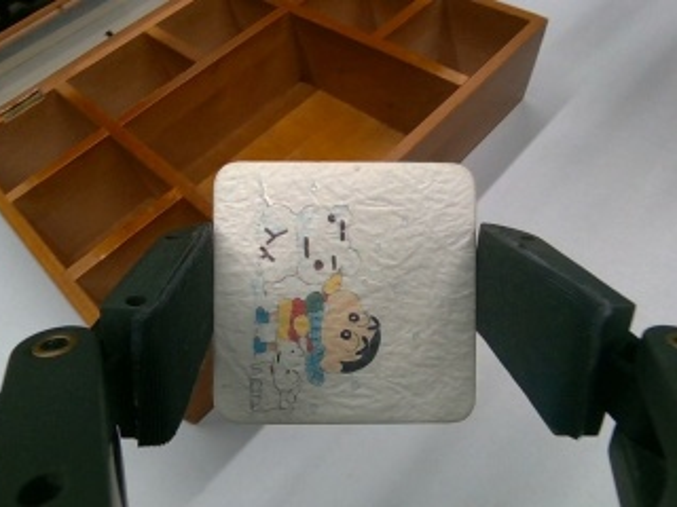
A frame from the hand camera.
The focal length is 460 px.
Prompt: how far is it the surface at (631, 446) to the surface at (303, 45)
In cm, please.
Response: That's roughly 27.3 cm.

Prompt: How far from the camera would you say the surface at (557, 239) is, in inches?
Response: Approximately 9.0 in.

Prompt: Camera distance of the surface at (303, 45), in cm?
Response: It's about 28.0 cm away.

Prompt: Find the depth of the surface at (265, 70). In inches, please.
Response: Roughly 10.9 in.

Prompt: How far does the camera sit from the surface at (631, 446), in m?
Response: 0.063 m from the camera.

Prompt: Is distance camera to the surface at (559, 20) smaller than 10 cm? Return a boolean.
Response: false

